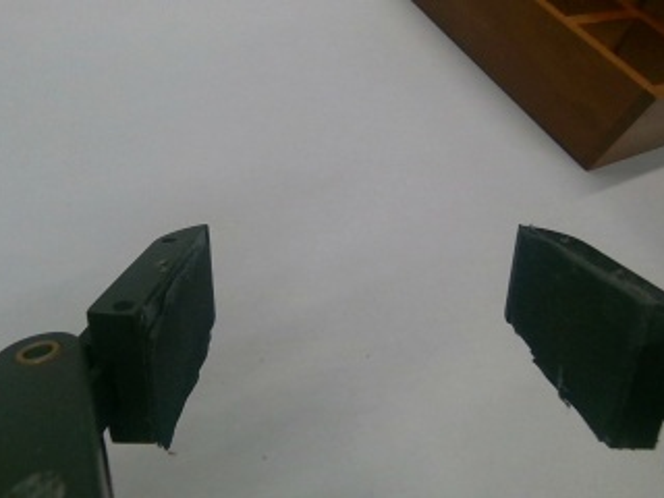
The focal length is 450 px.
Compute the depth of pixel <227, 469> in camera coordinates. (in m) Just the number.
0.136

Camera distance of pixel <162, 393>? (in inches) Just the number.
2.8

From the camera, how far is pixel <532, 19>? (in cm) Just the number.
25.5

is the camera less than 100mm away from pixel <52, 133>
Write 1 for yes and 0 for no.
0

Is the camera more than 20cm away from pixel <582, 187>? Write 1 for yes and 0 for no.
1

